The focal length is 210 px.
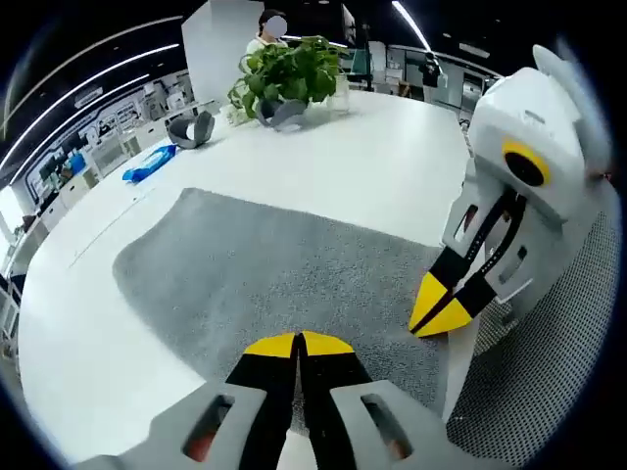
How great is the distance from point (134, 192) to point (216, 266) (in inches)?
15.39

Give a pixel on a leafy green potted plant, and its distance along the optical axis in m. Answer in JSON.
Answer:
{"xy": [289, 74], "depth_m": 0.454}

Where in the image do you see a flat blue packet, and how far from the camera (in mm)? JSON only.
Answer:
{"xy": [149, 164], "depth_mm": 427}

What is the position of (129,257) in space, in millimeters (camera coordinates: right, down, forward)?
(-253, 27, 216)

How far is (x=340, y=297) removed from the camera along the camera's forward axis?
166 millimetres

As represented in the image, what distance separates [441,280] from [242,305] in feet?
0.52

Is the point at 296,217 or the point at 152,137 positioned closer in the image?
the point at 296,217

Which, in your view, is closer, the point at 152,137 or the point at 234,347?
the point at 234,347

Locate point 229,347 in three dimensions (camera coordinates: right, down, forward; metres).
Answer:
(-0.061, 0.086, 0.139)

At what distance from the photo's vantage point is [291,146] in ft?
1.35

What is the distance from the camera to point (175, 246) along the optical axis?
22.4 cm

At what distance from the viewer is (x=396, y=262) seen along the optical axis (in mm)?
187

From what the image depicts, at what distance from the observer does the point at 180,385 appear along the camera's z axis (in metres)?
0.11

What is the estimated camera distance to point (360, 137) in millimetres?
435

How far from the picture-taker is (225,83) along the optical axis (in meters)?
2.27

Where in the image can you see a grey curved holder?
(191, 129)

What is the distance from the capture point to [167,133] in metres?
1.91

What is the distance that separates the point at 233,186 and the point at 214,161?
156mm

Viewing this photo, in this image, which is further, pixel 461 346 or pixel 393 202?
pixel 393 202

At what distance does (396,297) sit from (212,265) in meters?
0.18
